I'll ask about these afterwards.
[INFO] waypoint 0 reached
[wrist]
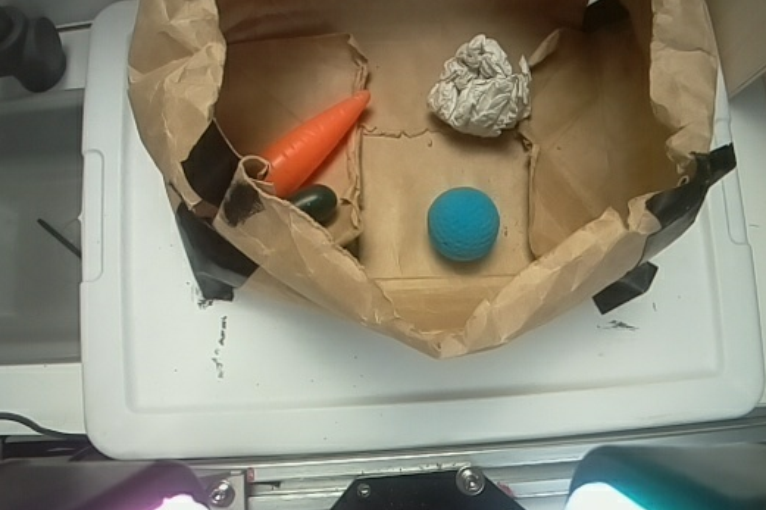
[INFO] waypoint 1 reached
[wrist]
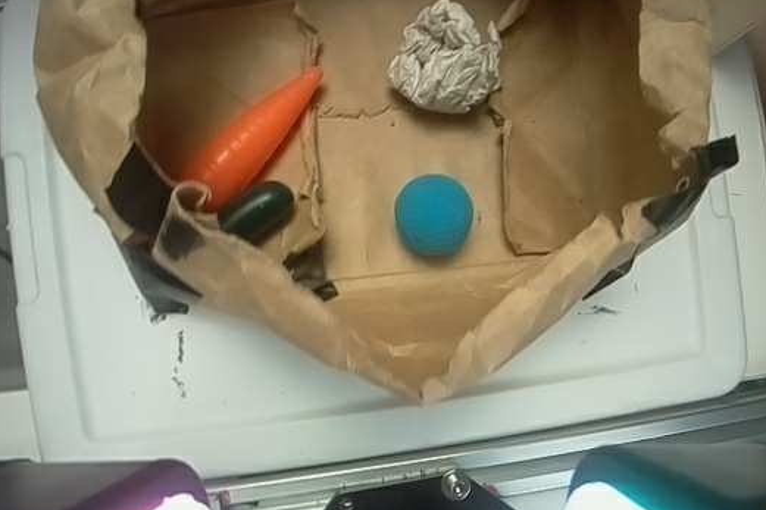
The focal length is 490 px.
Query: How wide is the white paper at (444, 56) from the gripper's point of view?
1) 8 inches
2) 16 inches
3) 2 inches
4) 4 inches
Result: 3) 2 inches
